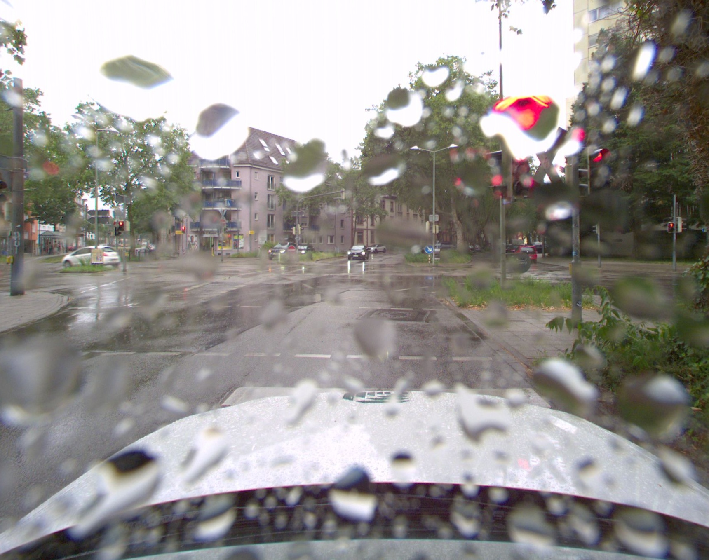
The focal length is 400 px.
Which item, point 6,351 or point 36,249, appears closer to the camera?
point 6,351

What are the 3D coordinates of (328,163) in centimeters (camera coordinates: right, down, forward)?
(-383, -1693, 5733)

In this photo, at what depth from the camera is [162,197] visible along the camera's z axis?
34.6 meters

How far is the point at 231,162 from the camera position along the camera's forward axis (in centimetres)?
5295

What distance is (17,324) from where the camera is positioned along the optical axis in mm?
8129

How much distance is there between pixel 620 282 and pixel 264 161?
54.4 m

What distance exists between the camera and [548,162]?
6.75m

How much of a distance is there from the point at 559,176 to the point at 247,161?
51.2 metres

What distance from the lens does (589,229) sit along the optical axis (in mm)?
38022

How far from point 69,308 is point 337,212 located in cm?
6034

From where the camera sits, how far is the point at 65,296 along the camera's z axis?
1268 cm

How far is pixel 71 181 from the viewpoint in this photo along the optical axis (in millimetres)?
31865

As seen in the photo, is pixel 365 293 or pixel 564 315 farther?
pixel 365 293

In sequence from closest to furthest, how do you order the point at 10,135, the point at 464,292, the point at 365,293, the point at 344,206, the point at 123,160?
the point at 10,135, the point at 464,292, the point at 365,293, the point at 123,160, the point at 344,206

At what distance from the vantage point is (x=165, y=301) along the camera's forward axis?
35.0ft

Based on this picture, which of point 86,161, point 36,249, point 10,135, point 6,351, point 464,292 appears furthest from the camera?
point 36,249

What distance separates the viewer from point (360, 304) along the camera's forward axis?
966 centimetres

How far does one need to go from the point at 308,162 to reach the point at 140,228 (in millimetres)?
28384

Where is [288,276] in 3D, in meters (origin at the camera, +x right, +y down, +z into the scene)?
(-4.93, -0.35, 30.48)

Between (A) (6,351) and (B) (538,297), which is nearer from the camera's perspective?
(A) (6,351)

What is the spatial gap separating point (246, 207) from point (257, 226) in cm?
302

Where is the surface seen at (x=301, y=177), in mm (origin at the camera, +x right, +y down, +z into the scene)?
(-8169, -15750, 61214)

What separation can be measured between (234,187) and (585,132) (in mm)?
51397
